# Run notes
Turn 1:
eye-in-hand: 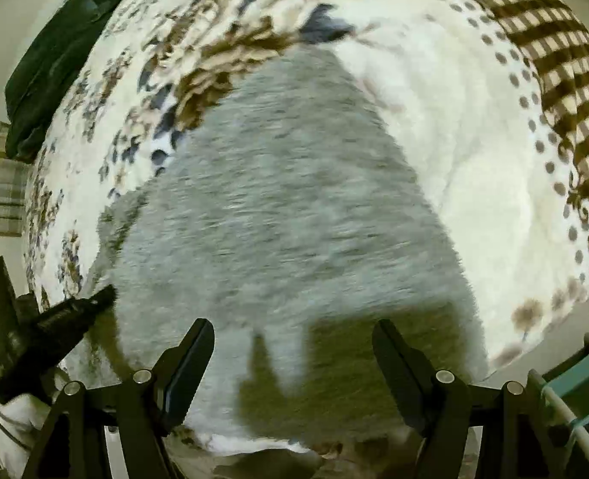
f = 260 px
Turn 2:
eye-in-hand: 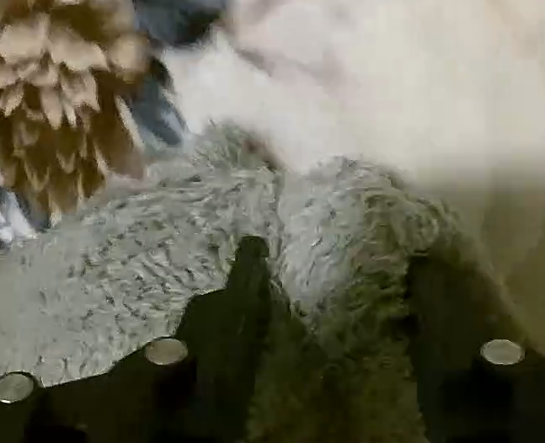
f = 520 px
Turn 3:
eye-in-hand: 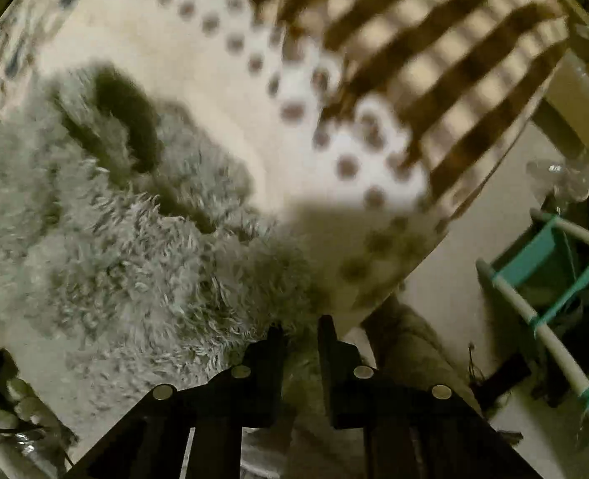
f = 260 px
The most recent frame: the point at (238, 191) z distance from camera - 4.8 inches
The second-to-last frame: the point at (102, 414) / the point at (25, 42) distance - 9.0 inches
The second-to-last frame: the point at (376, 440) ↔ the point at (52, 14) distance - 8.9 inches
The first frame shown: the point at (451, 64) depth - 5.4 inches
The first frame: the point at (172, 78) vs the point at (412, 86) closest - the point at (412, 86)
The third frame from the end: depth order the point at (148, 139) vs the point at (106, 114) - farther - the point at (106, 114)
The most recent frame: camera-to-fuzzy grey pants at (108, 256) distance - 4.1 inches
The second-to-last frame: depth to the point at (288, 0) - 6.0 inches
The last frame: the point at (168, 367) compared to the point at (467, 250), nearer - the point at (168, 367)
